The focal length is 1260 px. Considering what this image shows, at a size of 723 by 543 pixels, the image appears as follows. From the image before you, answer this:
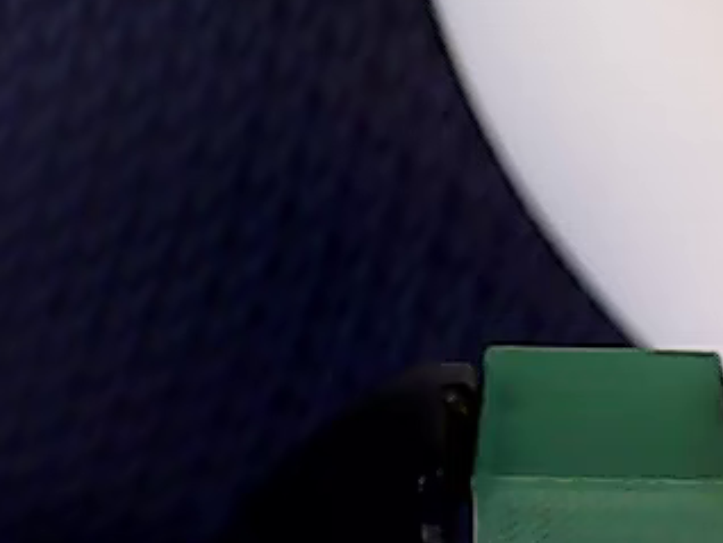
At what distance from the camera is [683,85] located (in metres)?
0.195

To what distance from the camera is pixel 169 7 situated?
0.200 metres

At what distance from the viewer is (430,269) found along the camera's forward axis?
0.211 meters

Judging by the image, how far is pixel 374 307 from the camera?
0.699 feet

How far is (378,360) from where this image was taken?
0.705 ft

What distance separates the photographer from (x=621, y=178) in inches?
7.85

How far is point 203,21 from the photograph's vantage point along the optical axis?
200mm

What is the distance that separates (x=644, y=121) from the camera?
0.648 feet

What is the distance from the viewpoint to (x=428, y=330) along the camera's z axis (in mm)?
214
